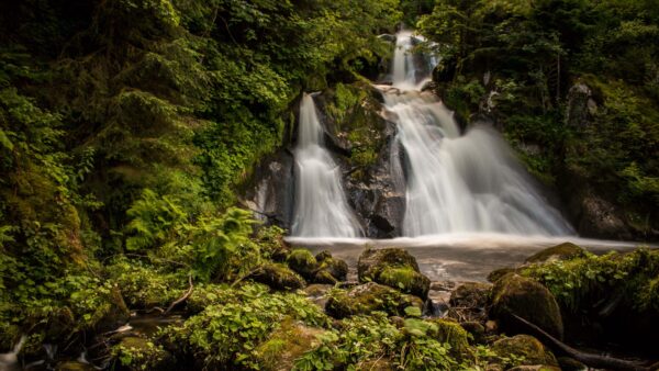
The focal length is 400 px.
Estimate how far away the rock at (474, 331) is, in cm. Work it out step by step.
Edge pixels: (464, 321), (481, 342)
Real size ≈ 31.2 cm
Size in the image = sqrt((481 - 464)^2 + (342 - 321)^2) = 27 px
Distance from the camera = focal length * real size / size in the image = 400 * 31.2 / 27 = 462.2 cm
